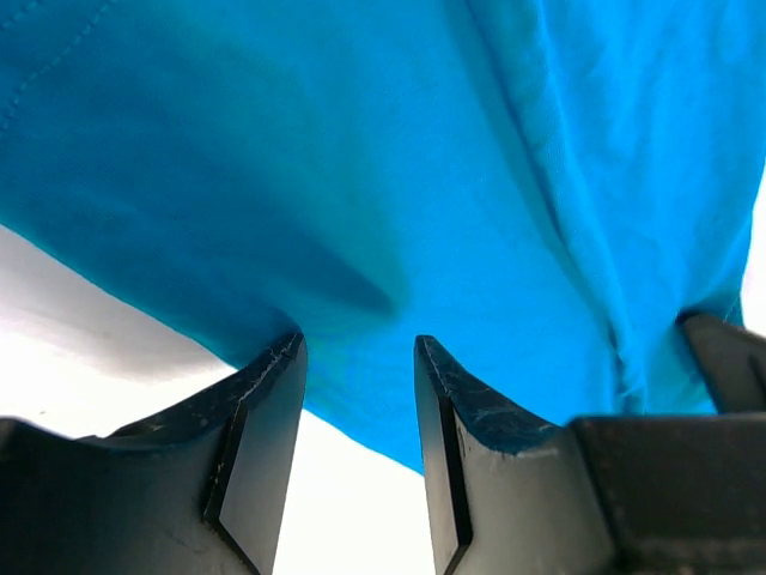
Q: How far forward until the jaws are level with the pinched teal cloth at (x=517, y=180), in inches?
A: Approximately 1.7 in
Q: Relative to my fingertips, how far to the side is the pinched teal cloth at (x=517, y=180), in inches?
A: 2.0 in to the right
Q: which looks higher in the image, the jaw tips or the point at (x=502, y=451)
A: The jaw tips
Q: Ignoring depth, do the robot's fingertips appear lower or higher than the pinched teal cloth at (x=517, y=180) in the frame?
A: Lower
